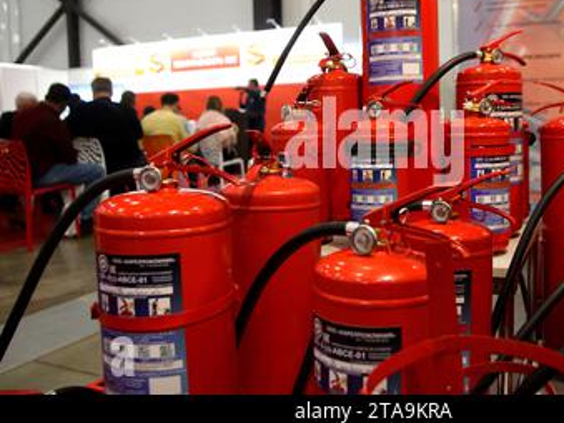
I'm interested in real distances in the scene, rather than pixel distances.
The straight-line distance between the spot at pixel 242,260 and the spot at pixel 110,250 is 23 cm.
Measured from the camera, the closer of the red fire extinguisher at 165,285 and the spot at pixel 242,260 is the red fire extinguisher at 165,285.
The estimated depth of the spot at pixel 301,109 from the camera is 149 cm.
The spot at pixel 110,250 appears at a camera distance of 101 cm.
